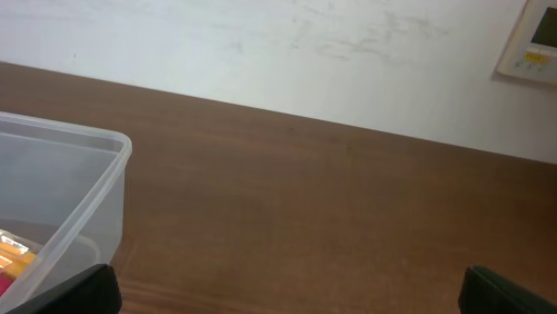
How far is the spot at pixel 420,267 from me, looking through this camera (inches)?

Somewhere near 14.2 inches.

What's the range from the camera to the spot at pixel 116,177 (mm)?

About 250 millimetres.

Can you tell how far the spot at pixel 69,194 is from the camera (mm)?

Close to 310 millimetres.

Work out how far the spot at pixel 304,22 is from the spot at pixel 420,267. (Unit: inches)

About 15.5 inches.

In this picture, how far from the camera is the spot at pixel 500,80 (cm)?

Looks like 58.3 centimetres.

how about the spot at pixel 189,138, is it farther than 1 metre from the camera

no

